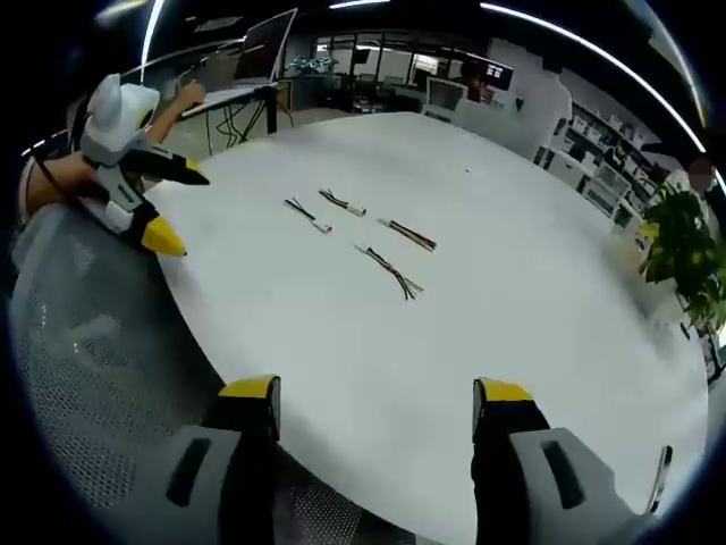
Determine whether the point at (461, 195) or the point at (254, 279) is closer to the camera.
a) the point at (461, 195) b) the point at (254, 279)
=> b
The point at (435, 452) — depth?
a) 0.085 meters b) 0.052 meters c) 0.139 meters d) 0.032 meters
=> c
How much distance separates the camera from the point at (248, 310)?
a) 0.202 meters b) 0.814 meters c) 0.101 meters d) 0.406 meters
=> a
Estimate how far from the lens the point at (293, 360) is.
a) 0.365 meters b) 0.178 meters
=> b
